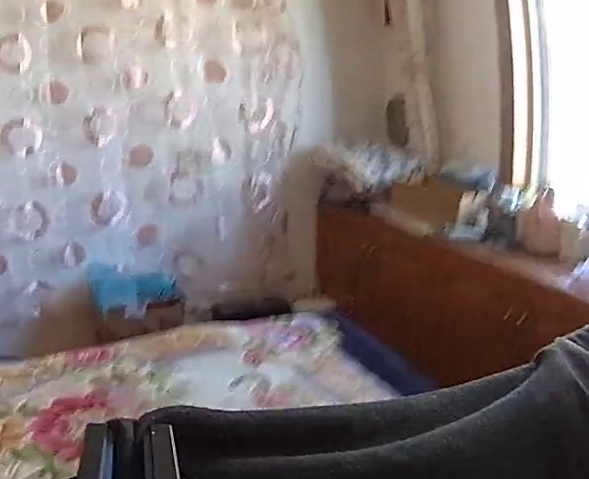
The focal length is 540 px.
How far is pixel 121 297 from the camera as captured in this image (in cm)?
192.3

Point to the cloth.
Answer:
(537, 466)

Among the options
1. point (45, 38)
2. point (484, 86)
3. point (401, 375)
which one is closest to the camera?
point (401, 375)

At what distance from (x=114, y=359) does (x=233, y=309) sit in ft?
2.998

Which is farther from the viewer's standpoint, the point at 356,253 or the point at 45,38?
the point at 356,253

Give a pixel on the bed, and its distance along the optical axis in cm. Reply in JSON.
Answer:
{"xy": [4, 422], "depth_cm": 95.3}

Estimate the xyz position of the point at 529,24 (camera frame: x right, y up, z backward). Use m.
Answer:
(1.012, 0.871, -1.941)

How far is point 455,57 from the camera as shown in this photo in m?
2.210

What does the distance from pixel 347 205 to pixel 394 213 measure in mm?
269

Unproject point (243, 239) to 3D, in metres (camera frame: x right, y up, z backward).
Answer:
(-0.214, 0.001, -2.264)

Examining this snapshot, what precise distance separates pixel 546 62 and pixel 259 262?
1521 mm

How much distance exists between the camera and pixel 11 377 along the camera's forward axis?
1150mm

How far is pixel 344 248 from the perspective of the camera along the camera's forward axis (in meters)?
2.340

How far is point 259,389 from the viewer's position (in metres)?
1.244

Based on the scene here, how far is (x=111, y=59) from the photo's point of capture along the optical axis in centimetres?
186.3

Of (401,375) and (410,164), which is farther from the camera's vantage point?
(410,164)

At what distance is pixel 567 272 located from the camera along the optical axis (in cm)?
160.5

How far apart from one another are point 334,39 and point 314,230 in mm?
882

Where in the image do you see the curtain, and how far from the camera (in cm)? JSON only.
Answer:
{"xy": [13, 158], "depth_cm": 173.0}

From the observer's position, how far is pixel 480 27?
2078 mm
